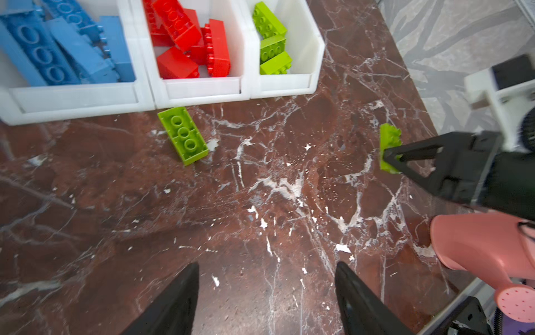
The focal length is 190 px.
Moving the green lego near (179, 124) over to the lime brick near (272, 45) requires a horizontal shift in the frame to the right.
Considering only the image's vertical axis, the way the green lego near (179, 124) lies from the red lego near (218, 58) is down.
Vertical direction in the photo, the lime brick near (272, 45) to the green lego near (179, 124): down.
